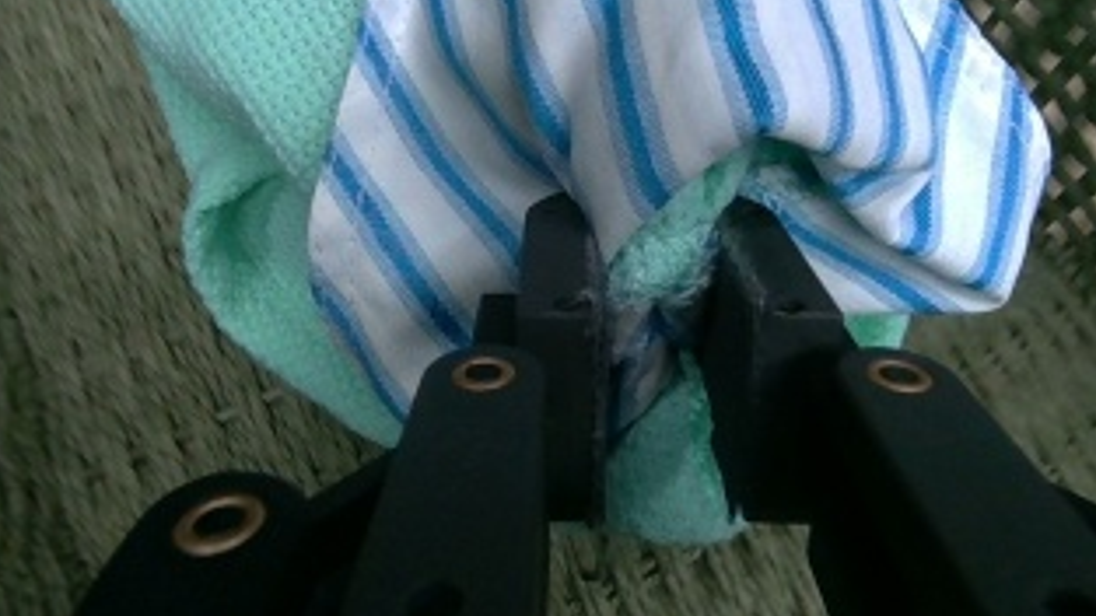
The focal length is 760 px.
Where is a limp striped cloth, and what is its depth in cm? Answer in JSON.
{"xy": [656, 5], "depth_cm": 8.6}
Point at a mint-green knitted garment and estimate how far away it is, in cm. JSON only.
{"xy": [239, 5], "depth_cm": 10.9}
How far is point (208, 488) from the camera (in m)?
0.06
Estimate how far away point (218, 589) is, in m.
0.05
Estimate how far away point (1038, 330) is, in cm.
20.5
